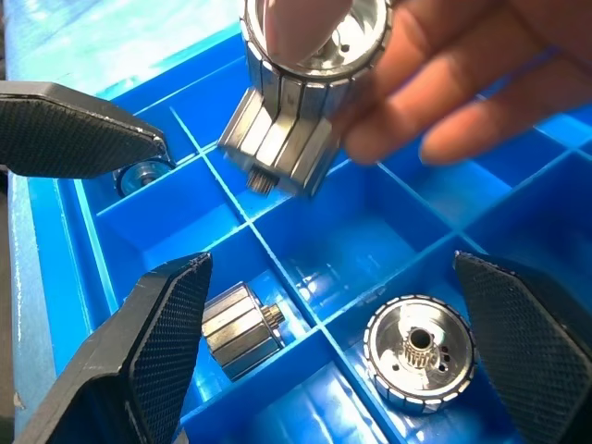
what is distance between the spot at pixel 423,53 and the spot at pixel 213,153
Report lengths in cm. 10.4
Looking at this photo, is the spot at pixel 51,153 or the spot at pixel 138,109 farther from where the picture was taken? spot at pixel 138,109
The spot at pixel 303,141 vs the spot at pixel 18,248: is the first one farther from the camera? No.
